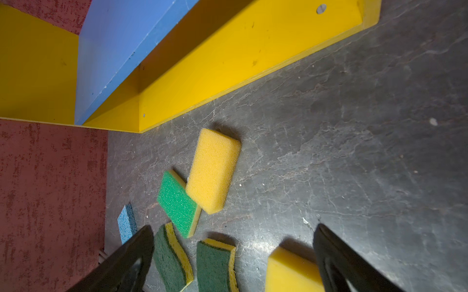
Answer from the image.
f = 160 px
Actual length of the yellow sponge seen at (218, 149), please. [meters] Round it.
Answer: 0.11m end to end.
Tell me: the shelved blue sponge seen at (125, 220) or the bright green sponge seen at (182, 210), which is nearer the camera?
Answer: Going with the bright green sponge.
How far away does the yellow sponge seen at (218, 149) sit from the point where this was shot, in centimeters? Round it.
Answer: Approximately 24cm.
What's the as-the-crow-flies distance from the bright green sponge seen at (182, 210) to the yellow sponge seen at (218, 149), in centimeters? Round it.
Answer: Around 14cm, point to point.
